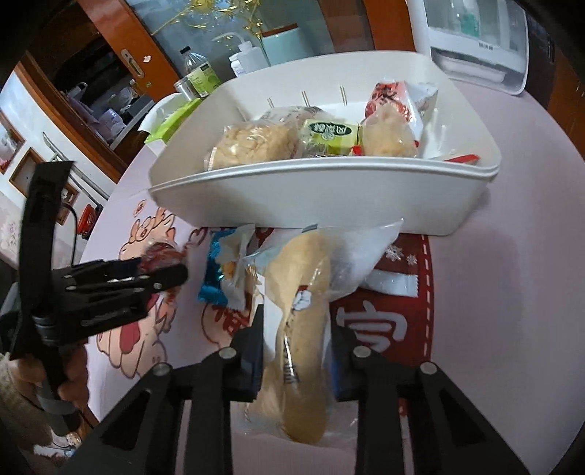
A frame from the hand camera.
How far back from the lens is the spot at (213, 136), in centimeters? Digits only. 28.3
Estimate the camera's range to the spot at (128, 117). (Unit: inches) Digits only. 40.9
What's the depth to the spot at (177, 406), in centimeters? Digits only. 5.9
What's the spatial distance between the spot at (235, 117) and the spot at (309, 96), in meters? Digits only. 0.128
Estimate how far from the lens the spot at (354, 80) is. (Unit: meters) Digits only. 0.239
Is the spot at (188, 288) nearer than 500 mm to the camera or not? Yes
